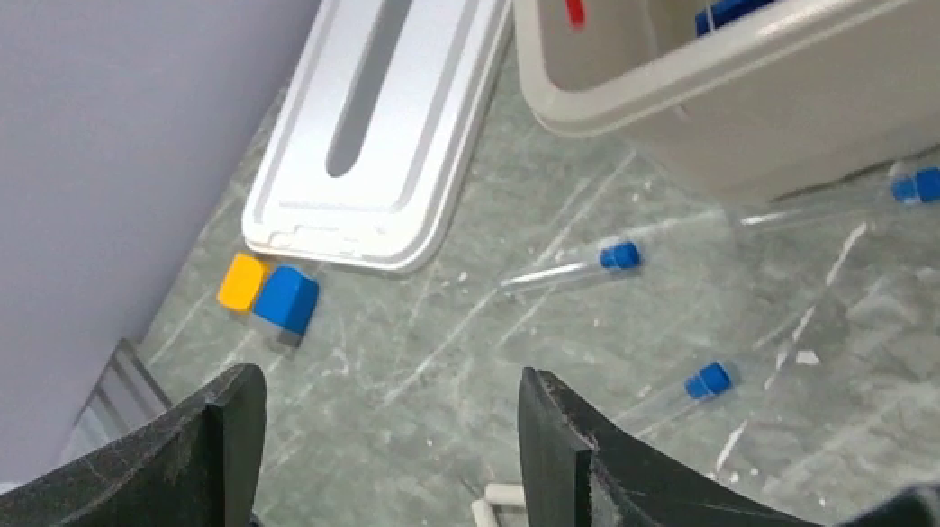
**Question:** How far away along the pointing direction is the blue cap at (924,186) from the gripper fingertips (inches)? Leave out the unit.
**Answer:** 6.1

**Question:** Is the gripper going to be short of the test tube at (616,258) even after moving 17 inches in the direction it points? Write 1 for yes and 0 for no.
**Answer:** 0

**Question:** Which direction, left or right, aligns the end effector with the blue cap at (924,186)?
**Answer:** right

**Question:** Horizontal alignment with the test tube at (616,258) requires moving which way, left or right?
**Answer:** right

